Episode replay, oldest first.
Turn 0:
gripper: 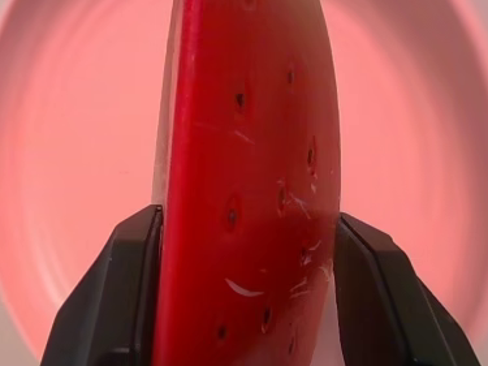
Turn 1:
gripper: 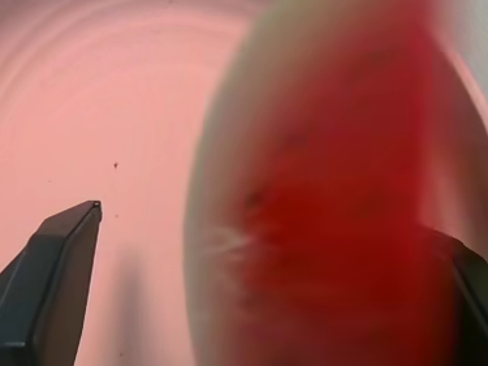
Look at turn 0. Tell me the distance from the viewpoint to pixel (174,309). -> about 0.076 meters
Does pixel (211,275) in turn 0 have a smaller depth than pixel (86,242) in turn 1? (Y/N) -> Y
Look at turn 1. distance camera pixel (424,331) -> about 0.095 meters
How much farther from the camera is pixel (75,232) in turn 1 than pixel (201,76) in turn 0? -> 0.029 meters
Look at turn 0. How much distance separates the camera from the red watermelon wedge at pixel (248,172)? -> about 0.088 meters
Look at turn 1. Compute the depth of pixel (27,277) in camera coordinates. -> about 0.091 meters
